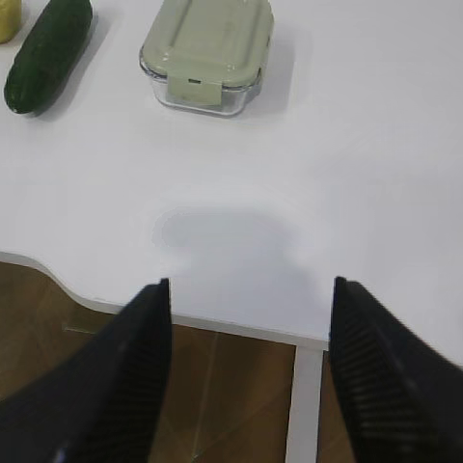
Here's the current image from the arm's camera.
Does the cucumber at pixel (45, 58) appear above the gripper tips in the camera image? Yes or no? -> Yes.
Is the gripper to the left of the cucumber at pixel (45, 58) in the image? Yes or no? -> no
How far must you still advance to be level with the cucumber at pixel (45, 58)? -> About 34.0 centimeters along the axis.
